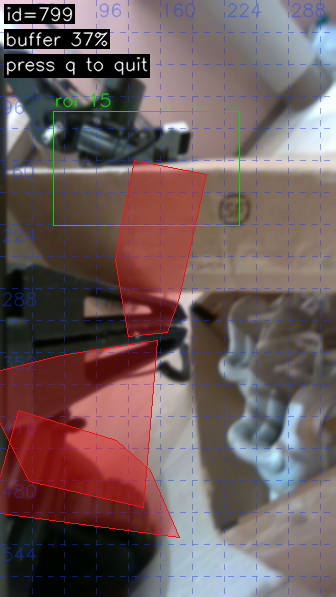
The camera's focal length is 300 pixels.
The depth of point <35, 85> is 0.473 metres.
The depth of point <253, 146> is 1.229 metres.
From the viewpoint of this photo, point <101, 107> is 0.434 metres away.
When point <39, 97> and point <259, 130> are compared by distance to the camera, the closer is point <39, 97>.
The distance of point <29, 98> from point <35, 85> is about 0.022 metres.
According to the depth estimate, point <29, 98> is 0.475 metres from the camera.
